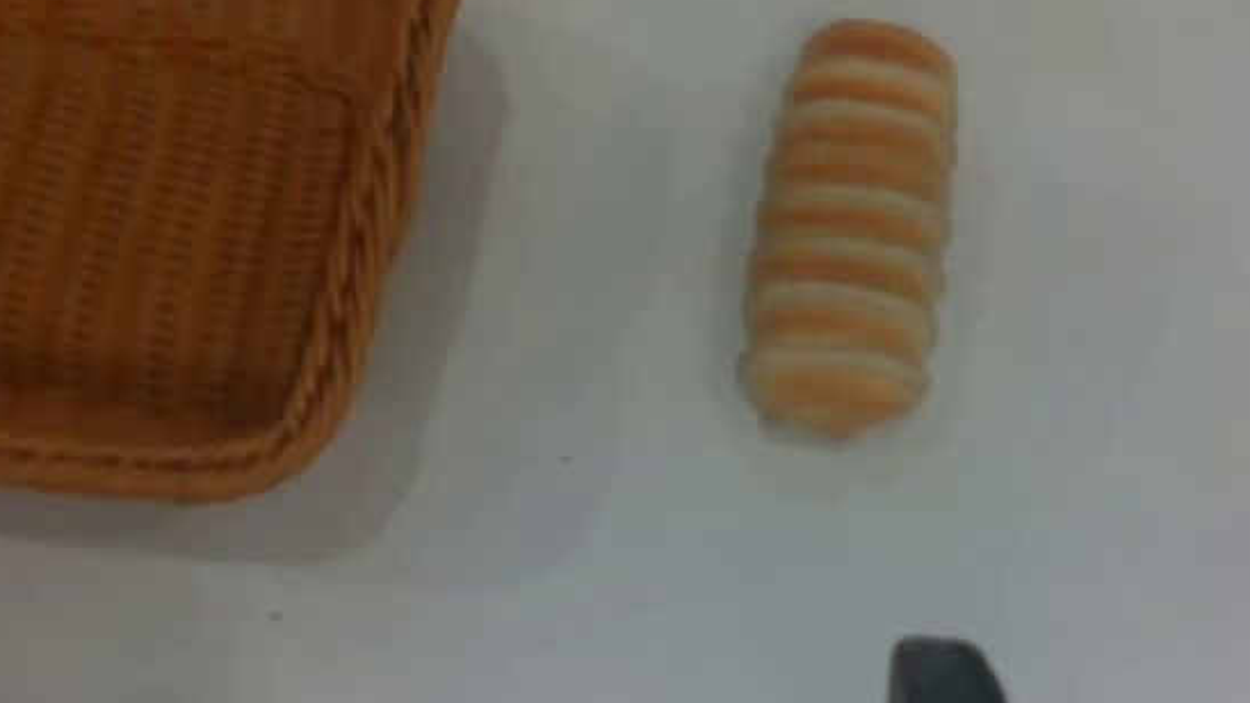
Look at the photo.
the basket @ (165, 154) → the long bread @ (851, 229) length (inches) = 9.2
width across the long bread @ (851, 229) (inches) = 2.5
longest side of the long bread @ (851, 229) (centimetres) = 14.0
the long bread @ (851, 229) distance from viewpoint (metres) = 0.440
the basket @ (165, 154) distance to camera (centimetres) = 47.5
